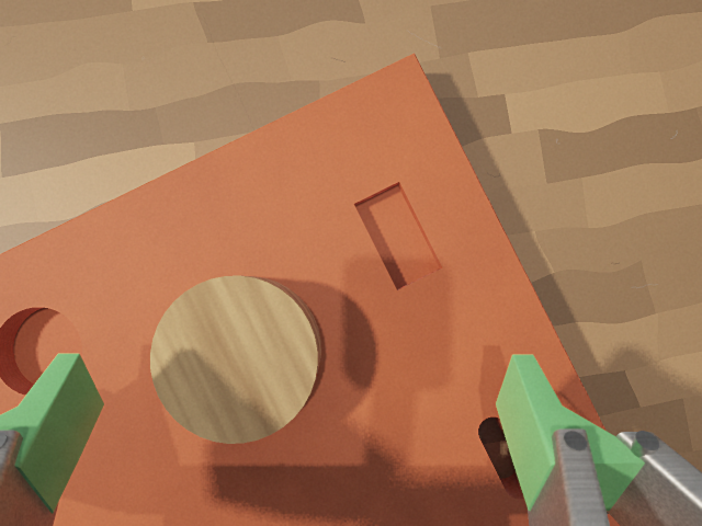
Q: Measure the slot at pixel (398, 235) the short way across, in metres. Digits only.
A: 0.017
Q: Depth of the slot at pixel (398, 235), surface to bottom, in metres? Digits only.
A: 0.006
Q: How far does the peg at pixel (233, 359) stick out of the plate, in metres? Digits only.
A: 0.020
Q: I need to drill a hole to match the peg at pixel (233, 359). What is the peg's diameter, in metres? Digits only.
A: 0.049
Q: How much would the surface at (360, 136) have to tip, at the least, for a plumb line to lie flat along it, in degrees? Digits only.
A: 90
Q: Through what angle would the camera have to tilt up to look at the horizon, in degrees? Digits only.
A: 88
